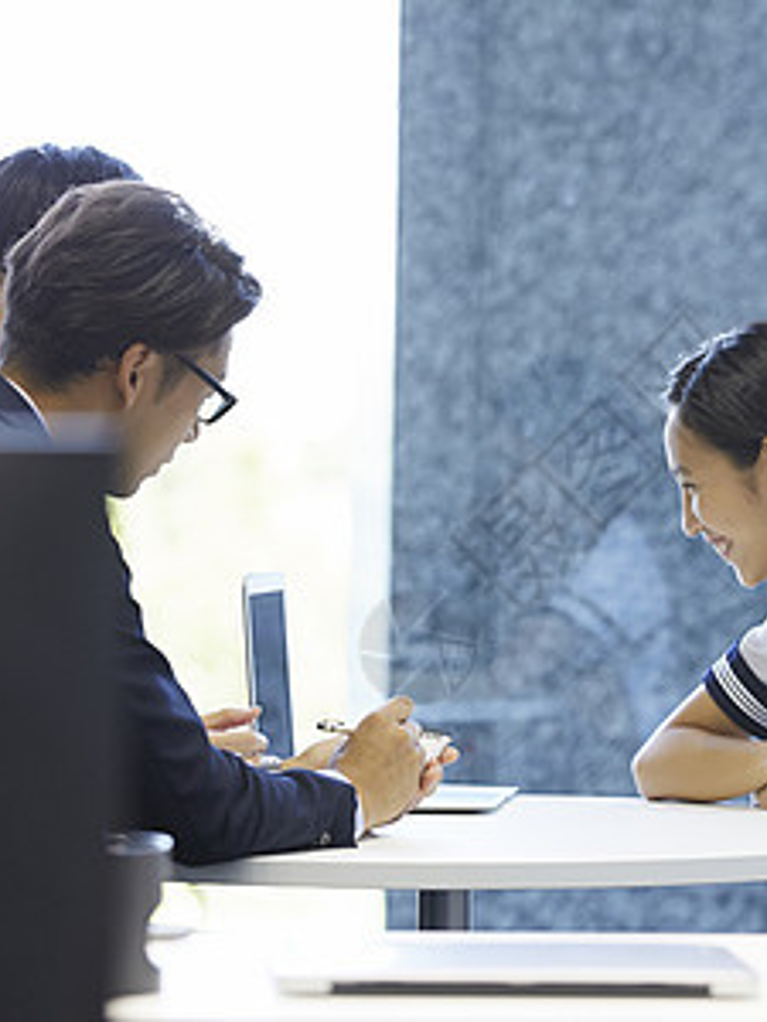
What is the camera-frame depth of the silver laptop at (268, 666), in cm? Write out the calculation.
Edges: (262, 573), (275, 760)
Real size parallel to the image plane ≈ 22.1 cm
Apparent size = √((275 − 262)² + (760 − 573)²) = 187 px
Focal length ≈ 3150 px
Distance from the camera = focal length × real size / apparent size = 3150 × 22.1 / 187 = 372.3 cm
